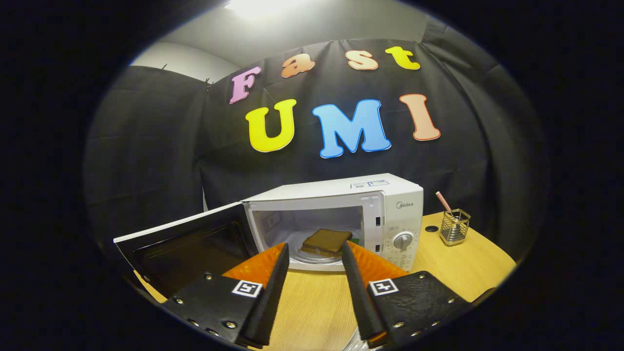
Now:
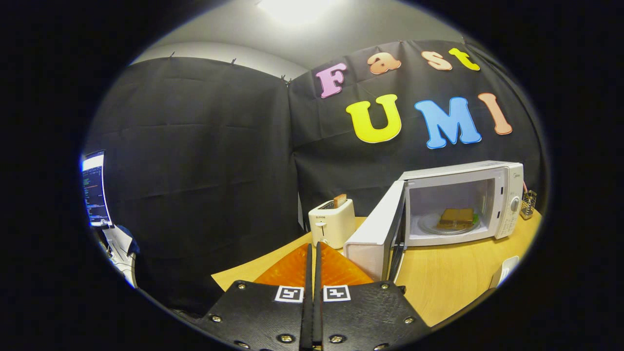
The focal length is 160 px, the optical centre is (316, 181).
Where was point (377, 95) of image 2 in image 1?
[278, 100]
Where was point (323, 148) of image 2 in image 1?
[222, 156]
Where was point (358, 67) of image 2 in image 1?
[271, 70]
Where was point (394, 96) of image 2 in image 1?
[293, 101]
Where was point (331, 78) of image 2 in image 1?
[243, 82]
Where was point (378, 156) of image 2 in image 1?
[272, 165]
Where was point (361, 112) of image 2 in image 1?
[258, 119]
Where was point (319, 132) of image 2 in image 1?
[220, 140]
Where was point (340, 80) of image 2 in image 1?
[250, 84]
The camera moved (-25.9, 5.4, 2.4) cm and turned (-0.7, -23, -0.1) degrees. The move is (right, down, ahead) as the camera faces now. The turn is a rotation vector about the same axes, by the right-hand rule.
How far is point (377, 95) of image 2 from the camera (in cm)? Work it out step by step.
Match in image 1: (278, 100)
Lens distortion: too large to triangulate
Depth ≈ 77.9 cm
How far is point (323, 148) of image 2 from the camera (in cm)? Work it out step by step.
Match in image 1: (222, 156)
Lens distortion: too large to triangulate
Depth ≈ 105.0 cm
